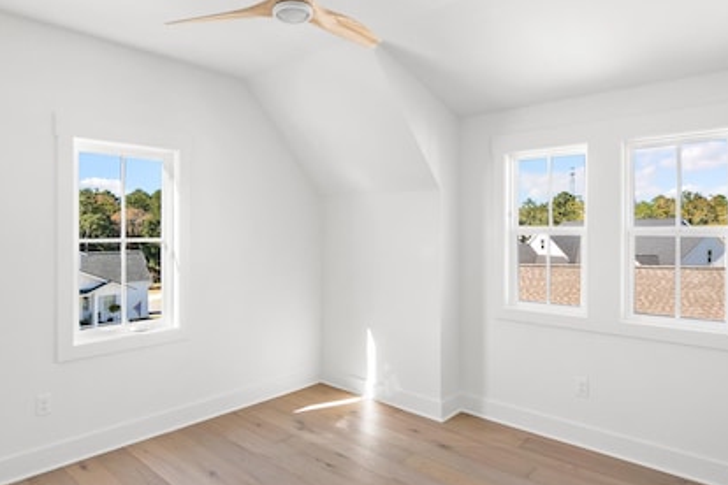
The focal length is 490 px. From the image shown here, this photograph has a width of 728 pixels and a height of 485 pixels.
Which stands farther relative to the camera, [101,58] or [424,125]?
[424,125]

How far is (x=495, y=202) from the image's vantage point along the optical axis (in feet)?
12.3

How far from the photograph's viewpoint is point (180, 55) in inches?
129

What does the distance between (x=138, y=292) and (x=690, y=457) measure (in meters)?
3.54

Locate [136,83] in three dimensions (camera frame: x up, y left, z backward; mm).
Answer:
(1078, 1542, -3148)

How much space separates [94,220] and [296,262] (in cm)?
172

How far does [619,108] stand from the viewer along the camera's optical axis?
124 inches

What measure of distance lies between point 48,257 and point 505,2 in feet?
9.73

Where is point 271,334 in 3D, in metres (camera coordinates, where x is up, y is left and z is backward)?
(-0.76, 0.79, -4.17)

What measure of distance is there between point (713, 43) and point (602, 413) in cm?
225

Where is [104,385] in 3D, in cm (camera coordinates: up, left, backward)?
(-90, 166, -313)

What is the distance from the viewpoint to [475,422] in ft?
12.4

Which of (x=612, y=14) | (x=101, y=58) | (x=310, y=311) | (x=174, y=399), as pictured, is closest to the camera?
(x=612, y=14)

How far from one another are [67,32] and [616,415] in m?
4.14

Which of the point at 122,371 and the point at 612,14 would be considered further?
the point at 122,371

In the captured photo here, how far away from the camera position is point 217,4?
8.25 ft

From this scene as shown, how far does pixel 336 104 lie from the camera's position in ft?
11.6

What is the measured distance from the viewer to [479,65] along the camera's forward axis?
3164mm

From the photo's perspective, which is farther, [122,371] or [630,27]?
[122,371]

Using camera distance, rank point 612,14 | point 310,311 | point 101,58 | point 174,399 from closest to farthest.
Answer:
point 612,14, point 101,58, point 174,399, point 310,311

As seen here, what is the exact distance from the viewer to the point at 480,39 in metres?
2.90

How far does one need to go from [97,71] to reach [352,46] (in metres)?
1.64

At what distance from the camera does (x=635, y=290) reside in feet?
10.8
